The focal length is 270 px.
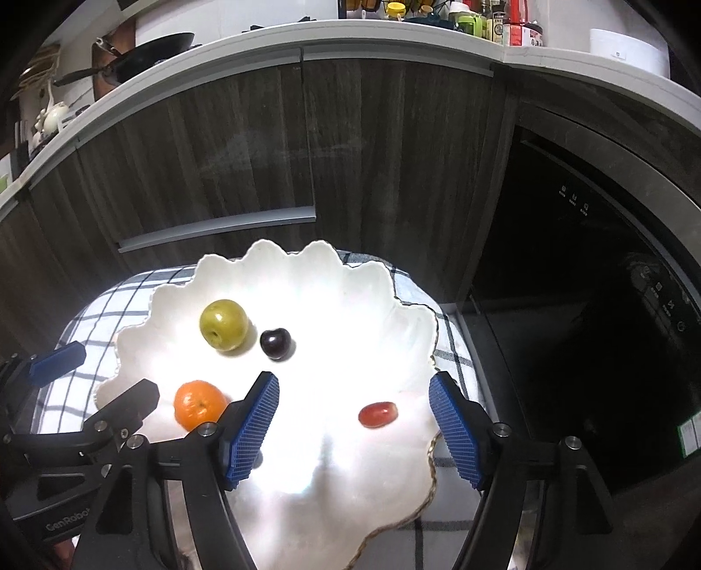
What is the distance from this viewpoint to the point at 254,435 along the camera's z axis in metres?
0.085

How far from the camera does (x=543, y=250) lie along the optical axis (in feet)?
1.267

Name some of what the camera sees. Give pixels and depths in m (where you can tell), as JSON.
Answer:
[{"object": "green plum", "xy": [224, 325], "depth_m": 0.219}, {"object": "blue-checked white cloth", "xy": [88, 315]}, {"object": "mandarin", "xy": [199, 404], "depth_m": 0.169}, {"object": "white scalloped plate", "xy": [350, 281], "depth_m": 0.239}, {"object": "dark cherry", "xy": [275, 344], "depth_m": 0.227}]

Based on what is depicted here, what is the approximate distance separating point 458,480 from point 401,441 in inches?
2.42

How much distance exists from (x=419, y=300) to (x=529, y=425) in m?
0.425

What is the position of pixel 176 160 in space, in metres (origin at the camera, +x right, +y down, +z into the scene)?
(-0.368, -0.296, 0.416)

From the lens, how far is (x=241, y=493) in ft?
0.509

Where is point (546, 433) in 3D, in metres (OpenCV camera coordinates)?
(0.373, 0.252, 0.378)

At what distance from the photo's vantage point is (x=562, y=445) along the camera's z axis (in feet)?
0.198

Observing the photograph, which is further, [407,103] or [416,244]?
[416,244]

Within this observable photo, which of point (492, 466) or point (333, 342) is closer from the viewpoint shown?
point (492, 466)

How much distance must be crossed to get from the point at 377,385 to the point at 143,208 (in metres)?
0.659

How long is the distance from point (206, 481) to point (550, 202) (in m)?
0.512

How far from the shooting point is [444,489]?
0.156m

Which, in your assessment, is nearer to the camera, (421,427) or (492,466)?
(492,466)

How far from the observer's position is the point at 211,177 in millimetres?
463

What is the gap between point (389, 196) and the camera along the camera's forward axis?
0.538 meters

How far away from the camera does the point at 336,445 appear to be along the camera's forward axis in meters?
0.186
